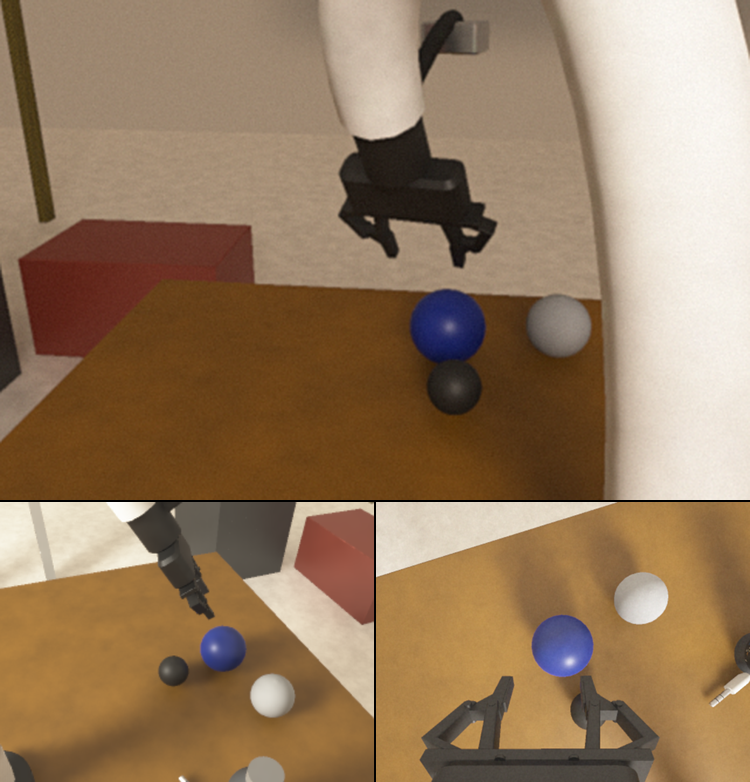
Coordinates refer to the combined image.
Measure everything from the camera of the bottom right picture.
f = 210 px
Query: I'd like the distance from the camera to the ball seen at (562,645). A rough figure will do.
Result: It's roughly 8 inches from the lens.
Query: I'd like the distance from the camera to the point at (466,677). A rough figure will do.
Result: It's roughly 10 inches from the lens.
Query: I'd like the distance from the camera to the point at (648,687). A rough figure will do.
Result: It's roughly 10 inches from the lens.
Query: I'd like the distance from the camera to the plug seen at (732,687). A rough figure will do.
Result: It's roughly 10 inches from the lens.
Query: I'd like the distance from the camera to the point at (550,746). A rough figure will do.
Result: It's roughly 10 inches from the lens.
